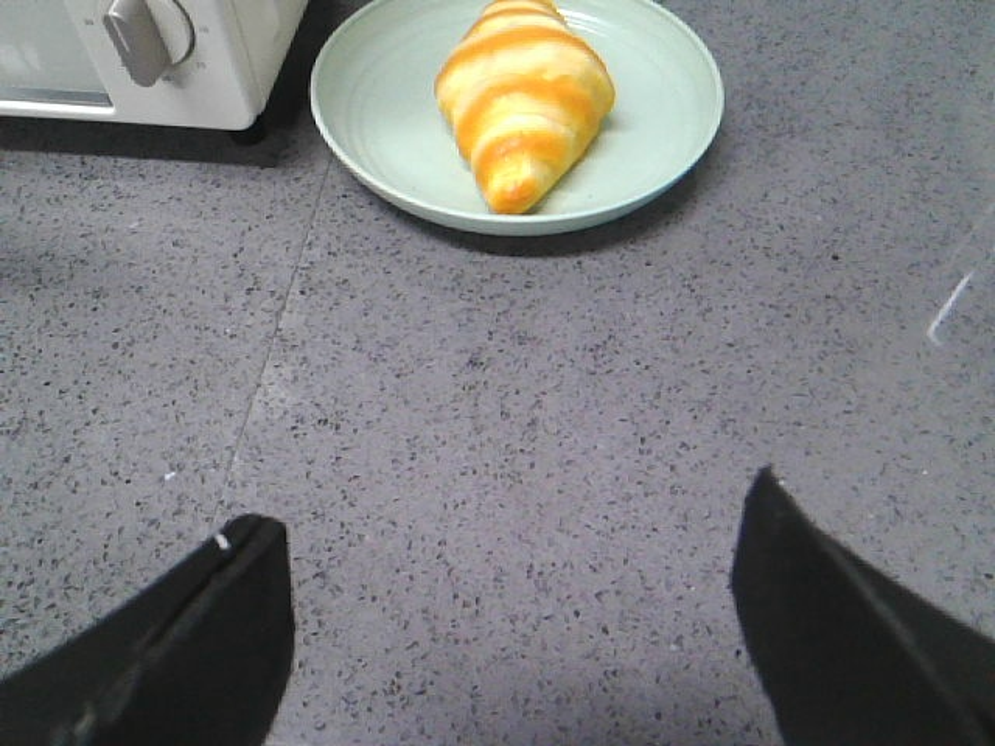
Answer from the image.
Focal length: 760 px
<question>lateral delta fingertips to the plate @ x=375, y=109
[millimeters] Roughly is fine. Reply in plain English.</question>
<answer>65 mm to the left to line up with the plate.</answer>
<question>What vertical offset, in the gripper frame, lies between the plate and the gripper's approach axis? [millimeters] Roughly is fine. Tell me briefly.</question>
<answer>51 mm up relative to the gripper axis.</answer>
<question>How much does the wrist need to advance for the fingertips to be even with the plate? [millimeters] Roughly is fine. Tell me briefly.</question>
<answer>Something like 310 mm.</answer>
